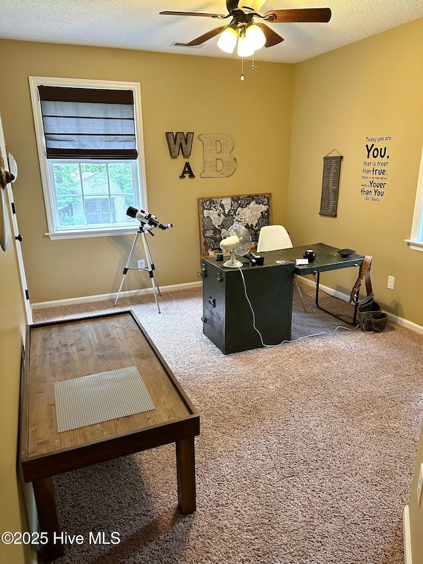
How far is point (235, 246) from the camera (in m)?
3.096
